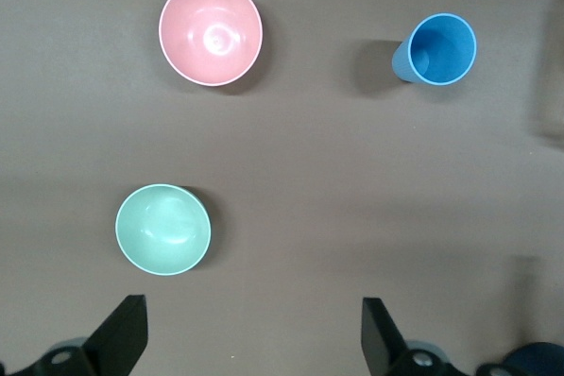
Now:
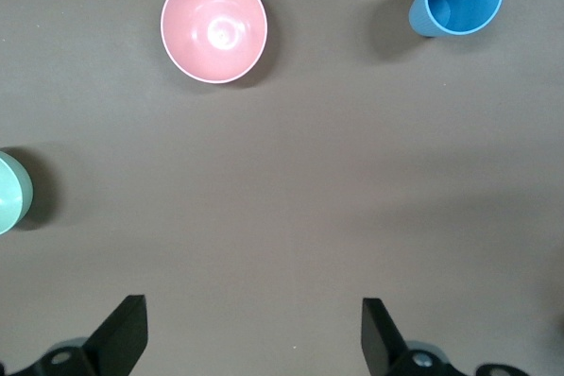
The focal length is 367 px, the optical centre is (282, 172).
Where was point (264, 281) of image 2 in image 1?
[214, 286]
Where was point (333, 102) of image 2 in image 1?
[311, 124]
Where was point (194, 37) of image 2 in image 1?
[189, 37]
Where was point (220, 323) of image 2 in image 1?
[162, 322]
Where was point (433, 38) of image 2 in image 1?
[410, 83]
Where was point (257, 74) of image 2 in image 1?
[244, 84]
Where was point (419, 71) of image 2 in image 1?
[394, 111]
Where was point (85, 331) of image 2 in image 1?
[16, 311]
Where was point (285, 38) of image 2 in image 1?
[276, 56]
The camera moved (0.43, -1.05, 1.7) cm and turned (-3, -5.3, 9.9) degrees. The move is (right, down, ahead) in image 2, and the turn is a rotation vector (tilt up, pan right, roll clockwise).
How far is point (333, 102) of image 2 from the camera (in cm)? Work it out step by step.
Match in image 1: (311, 124)
Lens distortion: small
Corrected for the turn = (311, 124) rotated by (3, 5.3, -9.9) degrees = (335, 96)
Disparity in y = 96 − 102 = -6 px, too small to triangulate
Depth ≈ 52.2 cm
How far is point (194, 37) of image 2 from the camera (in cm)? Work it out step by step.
Match in image 1: (189, 37)
Lens distortion: small
Corrected for the turn = (189, 37) rotated by (3, 5.3, -9.9) degrees = (200, 33)
Disparity in x = 200 − 194 = 6 px, too small to triangulate
Depth ≈ 49.6 cm
